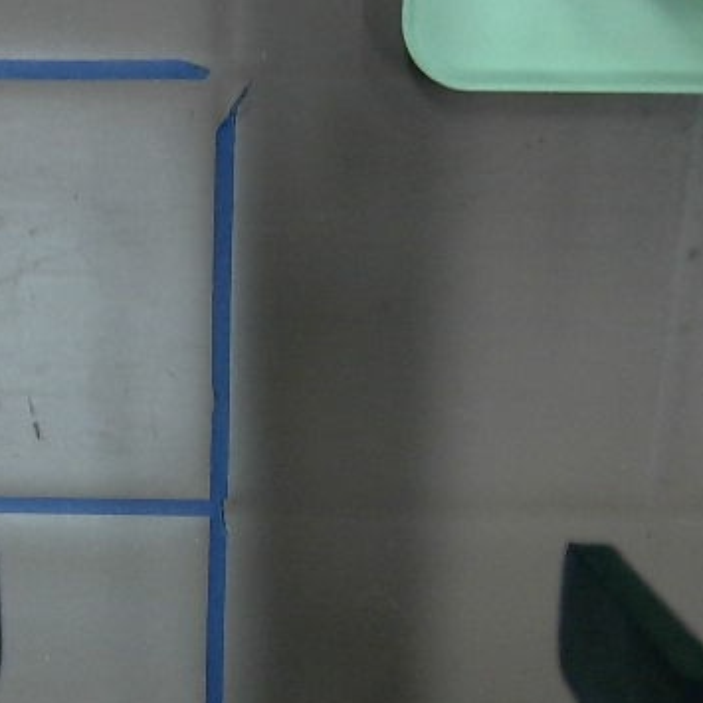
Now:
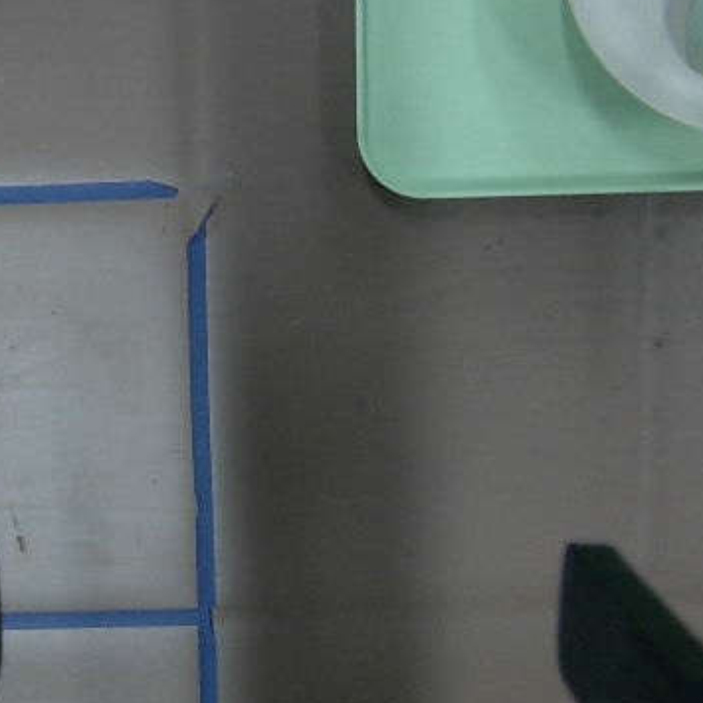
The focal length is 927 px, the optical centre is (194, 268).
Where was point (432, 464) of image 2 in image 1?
[456, 365]
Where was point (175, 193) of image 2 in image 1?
[206, 74]
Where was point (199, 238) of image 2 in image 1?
[229, 124]
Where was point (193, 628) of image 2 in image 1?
[204, 519]
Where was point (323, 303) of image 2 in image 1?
[355, 198]
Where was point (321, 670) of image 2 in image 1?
[332, 562]
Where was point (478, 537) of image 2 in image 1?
[497, 440]
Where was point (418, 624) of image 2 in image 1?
[431, 522]
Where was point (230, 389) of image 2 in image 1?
[254, 282]
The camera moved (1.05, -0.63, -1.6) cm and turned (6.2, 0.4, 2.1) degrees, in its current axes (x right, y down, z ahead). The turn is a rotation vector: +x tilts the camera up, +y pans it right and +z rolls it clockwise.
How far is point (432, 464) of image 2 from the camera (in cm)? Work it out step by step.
Match in image 1: (456, 365)
Lens distortion: small
With the camera's turn undone = (456, 365) rotated by (-6.2, -0.4, -2.1) degrees = (459, 458)
Parallax in x = 459 − 432 = 27 px
Pixels from centre = 459 − 194 = 265 px
Depth = (focal length × move right − pixels from centre × move ahead) ÷ parallax = (927 × 1.05 − 265 × (-1.6)) ÷ 27 = (973.35 − (-424)) ÷ 27 = 1397.35 ÷ 27 = 51.8 cm
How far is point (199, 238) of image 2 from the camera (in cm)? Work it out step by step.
Match in image 1: (229, 124)
Lens distortion: small
With the camera's turn undone = (229, 124) rotated by (-6.2, -0.4, -2.1) degrees = (219, 224)
Parallax in x = 219 − 199 = 20 px
Pixels from centre = 219 − 194 = 25 px
Depth = (focal length × move right − pixels from centre × move ahead) ÷ parallax = (927 × 1.05 − 25 × (-1.6)) ÷ 20 = (973.35 − (-40)) ÷ 20 = 1013.35 ÷ 20 = 50.7 cm
